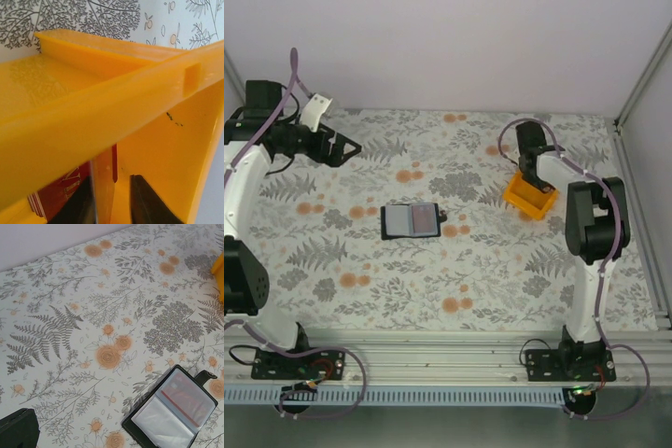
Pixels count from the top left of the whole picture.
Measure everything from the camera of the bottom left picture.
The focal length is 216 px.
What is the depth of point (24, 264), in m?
0.437
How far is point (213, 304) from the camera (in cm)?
51.3
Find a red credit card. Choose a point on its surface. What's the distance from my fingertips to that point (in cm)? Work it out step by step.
Where the fingertips would meet: at (138, 420), depth: about 9.5 cm
Red credit card: at (187, 399), depth: about 37.6 cm
Ahead = object depth - fingertip depth = 37.6 - 9.5 = 28.1 cm
Right of the fingertips: about 8.9 cm
Down from the fingertips: about 6.3 cm
Distance = sqrt(ahead^2 + right^2 + down^2) = sqrt(28.1^2 + 8.9^2 + 6.3^2) = 30.1 cm
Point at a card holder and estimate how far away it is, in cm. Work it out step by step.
Pixel: (156, 443)
Opposite edges: (149, 393), (197, 435)
Apparent span = sqrt((197 - 149)^2 + (435 - 393)^2) = 64 px
Real span: about 10.4 cm
Distance = focal length * real span / apparent span = 216 * 10.4 / 64 = 35.1 cm
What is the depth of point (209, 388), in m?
0.412
